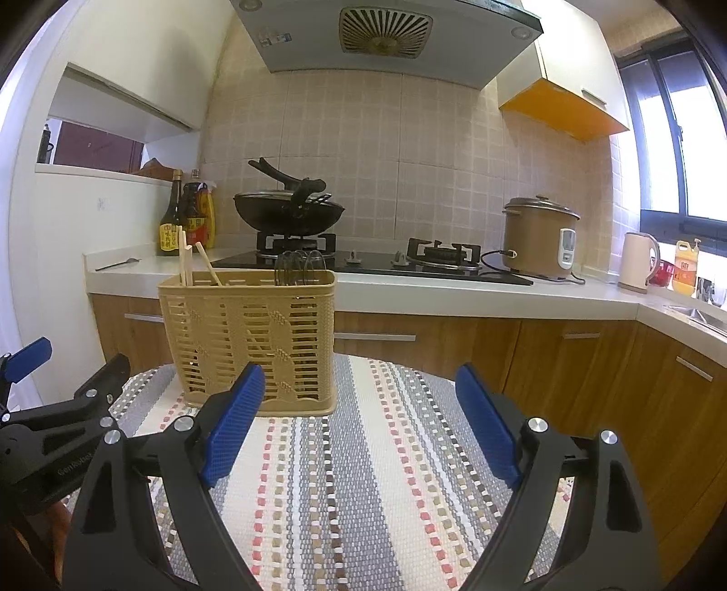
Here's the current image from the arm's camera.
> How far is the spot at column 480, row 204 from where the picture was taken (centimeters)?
99.7 centimeters
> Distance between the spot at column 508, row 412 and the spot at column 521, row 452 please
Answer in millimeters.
17 millimeters
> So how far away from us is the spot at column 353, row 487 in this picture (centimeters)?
19.1 centimeters
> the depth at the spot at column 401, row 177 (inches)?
38.1 inches
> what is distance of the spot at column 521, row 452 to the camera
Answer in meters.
0.061 meters
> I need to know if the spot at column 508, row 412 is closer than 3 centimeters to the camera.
no
